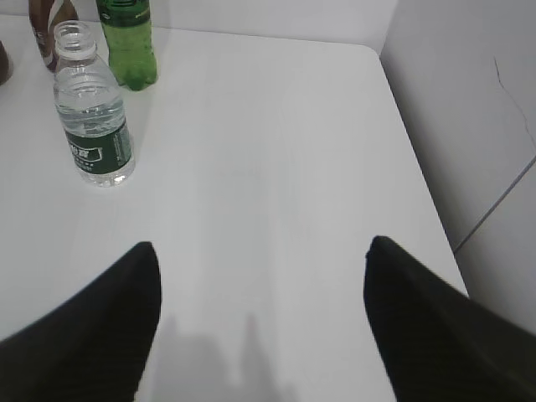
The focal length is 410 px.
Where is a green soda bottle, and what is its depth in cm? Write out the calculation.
Pixel: (126, 18)
Endpoints: (108, 46), (151, 41)
Size in pixels = √((151 - 108)² + (46 - 41)²) = 43 px
Real size ≈ 4.9 cm
Distance = focal length × real size / size in pixels = 410 × 4.9 / 43 = 46.7 cm
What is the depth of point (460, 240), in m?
0.480
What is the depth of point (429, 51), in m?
0.553
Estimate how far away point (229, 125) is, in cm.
51.2
